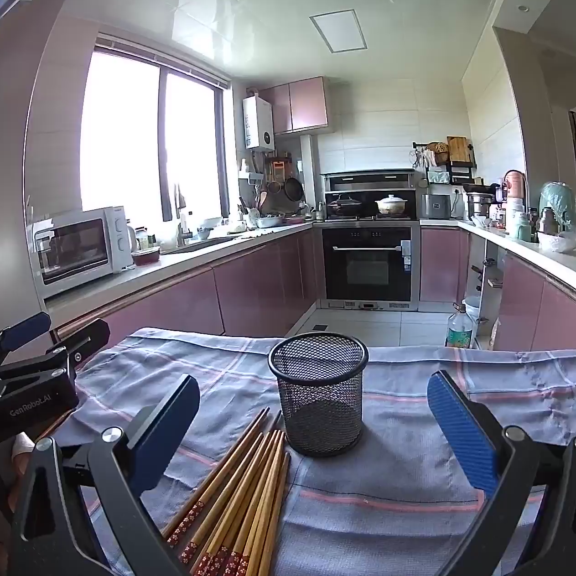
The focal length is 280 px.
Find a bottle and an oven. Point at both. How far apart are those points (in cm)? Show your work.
Bottle: pixel (460, 325), depth: about 156.8 cm
Oven: pixel (369, 257), depth: about 234.5 cm
Gap in the image plane: about 67.8 cm
Depth gap = 234.5 - 156.8 = 77.7 cm
Distance = sqrt(gap in the image plane^2 + depth gap^2) = sqrt(67.8^2 + 77.7^2) = 103.1 cm
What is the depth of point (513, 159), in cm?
130.2
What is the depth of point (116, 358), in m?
0.425
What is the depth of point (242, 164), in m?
2.226
